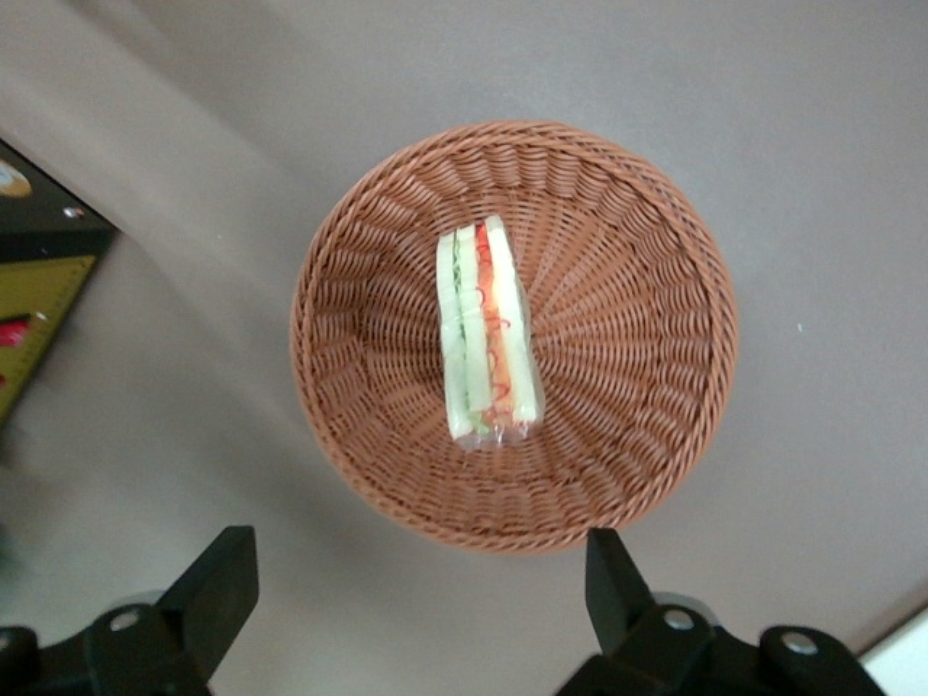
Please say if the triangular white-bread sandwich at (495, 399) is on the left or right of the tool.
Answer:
Right.
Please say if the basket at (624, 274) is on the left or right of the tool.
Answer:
Right.
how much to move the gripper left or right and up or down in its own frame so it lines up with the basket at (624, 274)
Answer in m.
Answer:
0.123 m to the right, 0.069 m up.
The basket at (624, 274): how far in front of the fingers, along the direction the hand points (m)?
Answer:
0.244 m.
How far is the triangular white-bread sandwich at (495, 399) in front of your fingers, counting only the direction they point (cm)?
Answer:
14.7 cm.
